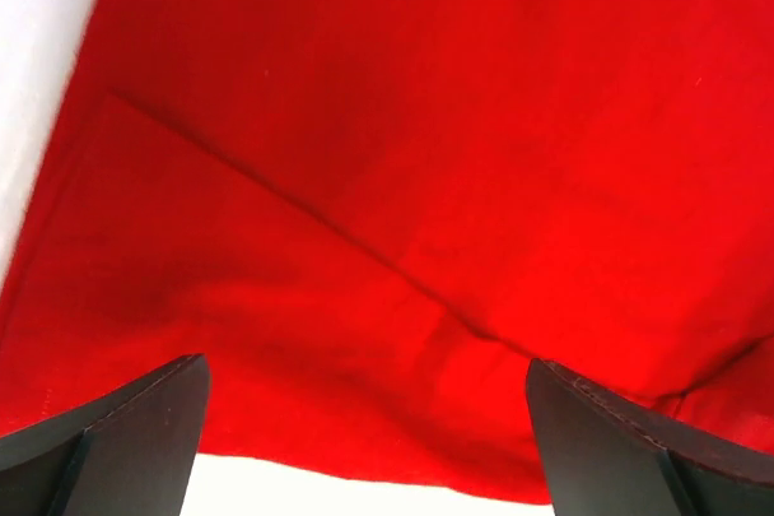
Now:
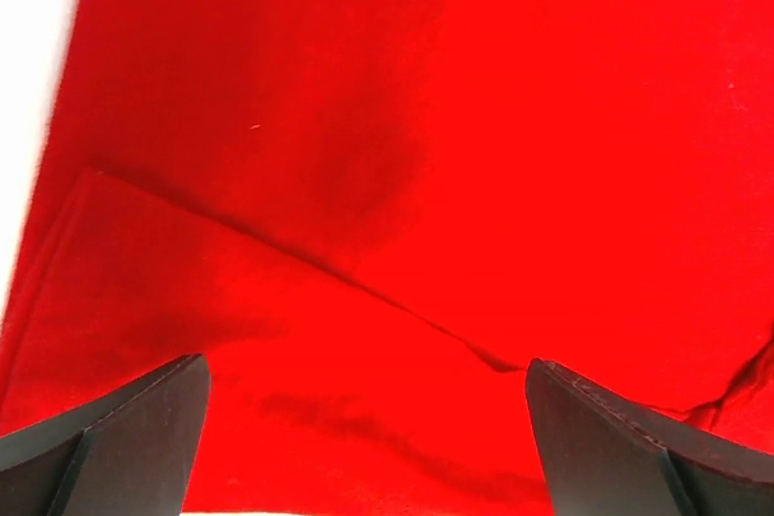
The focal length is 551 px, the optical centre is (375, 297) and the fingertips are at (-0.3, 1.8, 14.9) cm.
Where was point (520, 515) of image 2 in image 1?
[503, 486]
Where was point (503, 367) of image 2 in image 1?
[484, 335]
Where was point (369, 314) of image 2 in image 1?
[363, 269]
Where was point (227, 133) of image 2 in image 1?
[240, 78]
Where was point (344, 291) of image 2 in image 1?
[340, 244]
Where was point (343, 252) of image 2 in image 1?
[340, 206]
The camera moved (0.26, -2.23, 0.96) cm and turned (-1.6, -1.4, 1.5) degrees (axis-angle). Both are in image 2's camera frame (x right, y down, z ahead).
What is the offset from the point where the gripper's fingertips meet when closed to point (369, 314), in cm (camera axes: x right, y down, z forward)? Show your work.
Match in image 1: (363, 269)
Lens distortion: small
Without the rotation = (363, 269) rotated by (1.6, 1.4, -1.5) degrees = (376, 254)
Shift in y = 254 - 314 = -60 px
Pixels from centre = 254 - 297 = -43 px
Depth = (focal length × move down - pixels from centre × move ahead) / shift = (551 × (-2.23) - (-43) × 0.96) / (-60) = (-1228.73 - (-41.28)) / (-60) = -1187.45 / (-60) = 19.8 cm
Right of the camera = (x - centre x) × depth / focal length = (369 - 375) × 19.8 / 551 = -0.2 cm
Down from the camera = (y - centre y) × depth / focal length = (314 - 297) × 19.8 / 551 = 0.6 cm
Offset = (right, down, depth) - fingertips = (-0.2, 0.6, 19.8) - (-0.3, 1.8, 14.9) = (0.1, -1.2, 4.9) cm
Would closing now pinch that exact spot? no
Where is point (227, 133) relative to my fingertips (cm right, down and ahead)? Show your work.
Match in image 1: (240, 78)
Lens distortion: small
Without the rotation = (240, 78) rotated by (1.6, 1.4, -1.5) degrees = (247, 65)
Shift in y = 65 - 133 = -68 px
Pixels from centre = 65 - 297 = -232 px
Depth = (focal length × move down - pixels from centre × move ahead) / shift = (551 × (-2.23) - (-232) × 0.96) / (-68) = (-1228.73 - (-222.72)) / (-68) = -1006.01 / (-68) = 14.8 cm
Right of the camera = (x - centre x) × depth / focal length = (227 - 375) × 14.8 / 551 = -4.0 cm
Down from the camera = (y - centre y) × depth / focal length = (133 - 297) × 14.8 / 551 = -4.4 cm
Offset = (right, down, depth) - fingertips = (-4.0, -4.4, 14.8) - (-0.3, 1.8, 14.9) = (-3.7, -6.2, -0.1) cm
Would closing now pinch that exact spot? no
